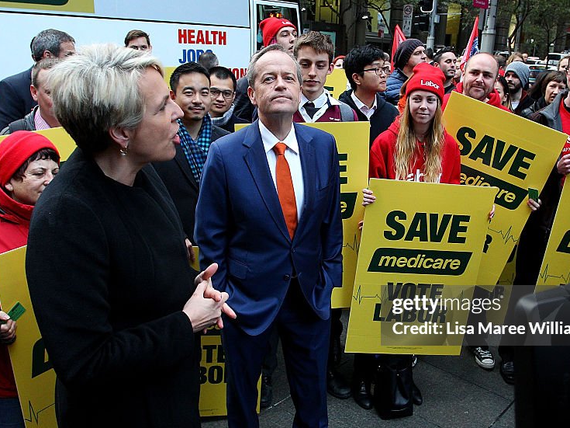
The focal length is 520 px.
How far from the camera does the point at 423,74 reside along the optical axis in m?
3.13

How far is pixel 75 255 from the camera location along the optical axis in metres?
1.34

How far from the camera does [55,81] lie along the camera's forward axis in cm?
140

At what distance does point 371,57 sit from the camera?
389 centimetres

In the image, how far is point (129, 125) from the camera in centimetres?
144

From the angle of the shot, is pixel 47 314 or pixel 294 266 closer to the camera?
pixel 47 314

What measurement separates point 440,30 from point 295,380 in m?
40.8

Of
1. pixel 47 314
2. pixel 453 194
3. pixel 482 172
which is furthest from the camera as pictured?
pixel 482 172

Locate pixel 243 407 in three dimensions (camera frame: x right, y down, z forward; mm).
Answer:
(-197, 911, 2435)

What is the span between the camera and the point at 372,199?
2769 mm

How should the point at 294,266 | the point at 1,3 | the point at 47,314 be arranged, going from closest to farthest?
the point at 47,314
the point at 294,266
the point at 1,3

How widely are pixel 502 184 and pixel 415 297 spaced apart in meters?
0.97

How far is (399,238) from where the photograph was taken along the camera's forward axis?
113 inches

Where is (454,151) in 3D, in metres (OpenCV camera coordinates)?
(1.02, -0.38, 3.09)

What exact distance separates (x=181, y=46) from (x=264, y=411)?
5.64 metres

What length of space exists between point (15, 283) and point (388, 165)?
212 cm

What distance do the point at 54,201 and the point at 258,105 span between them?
1210 mm

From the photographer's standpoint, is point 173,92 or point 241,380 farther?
point 173,92

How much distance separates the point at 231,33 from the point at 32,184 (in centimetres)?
643

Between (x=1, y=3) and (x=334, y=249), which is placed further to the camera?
(x=1, y=3)

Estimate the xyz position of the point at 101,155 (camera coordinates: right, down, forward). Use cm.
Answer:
(-52, -17, 150)

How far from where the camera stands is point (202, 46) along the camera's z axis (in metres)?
7.68

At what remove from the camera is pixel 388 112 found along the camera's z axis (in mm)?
4073
